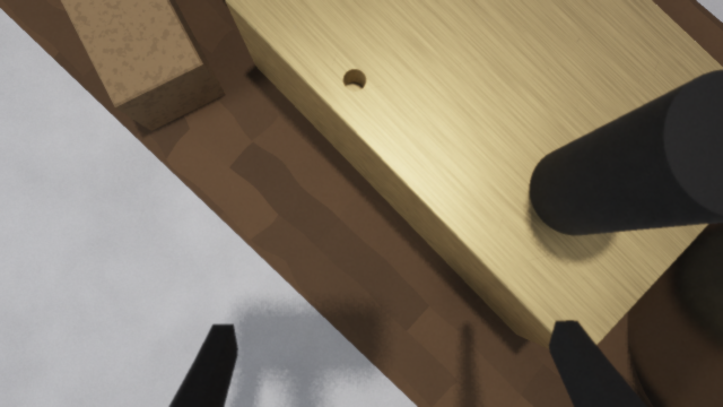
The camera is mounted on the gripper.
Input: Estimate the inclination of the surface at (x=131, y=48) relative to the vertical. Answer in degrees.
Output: 90
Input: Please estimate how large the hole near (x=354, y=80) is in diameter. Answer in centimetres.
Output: 0.8
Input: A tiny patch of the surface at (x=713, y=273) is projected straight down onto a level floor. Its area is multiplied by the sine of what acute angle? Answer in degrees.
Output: 1
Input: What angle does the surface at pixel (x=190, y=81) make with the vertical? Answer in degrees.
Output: 0
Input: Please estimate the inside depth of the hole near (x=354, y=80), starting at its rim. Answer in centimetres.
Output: 1.2
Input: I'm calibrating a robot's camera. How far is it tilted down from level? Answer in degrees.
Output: 83
